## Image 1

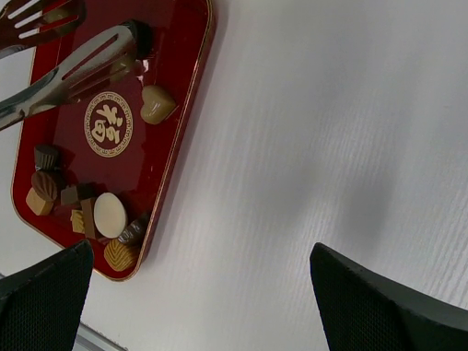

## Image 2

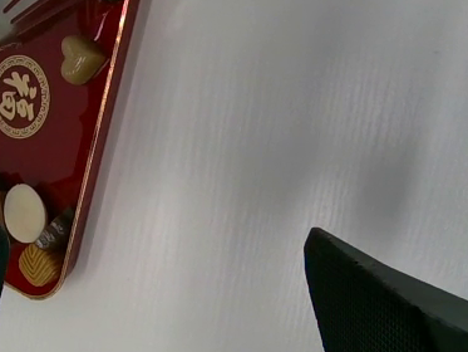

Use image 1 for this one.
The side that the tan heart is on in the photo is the left.
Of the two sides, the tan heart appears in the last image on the left.
